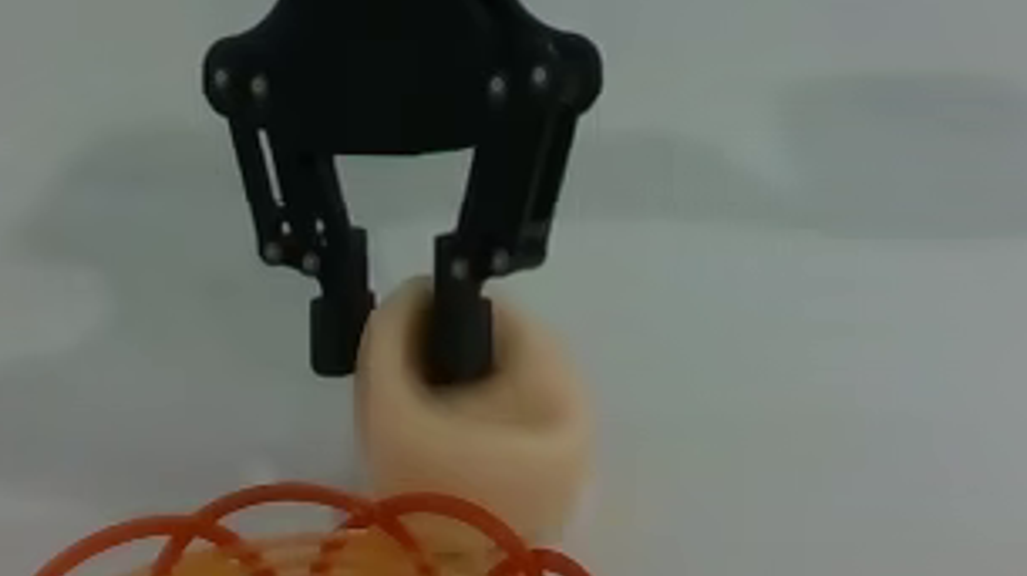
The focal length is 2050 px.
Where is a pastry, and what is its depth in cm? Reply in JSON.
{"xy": [479, 419], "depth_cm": 43.2}
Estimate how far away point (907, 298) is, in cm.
54.4
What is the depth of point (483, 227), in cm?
43.1
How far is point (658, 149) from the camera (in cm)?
63.8
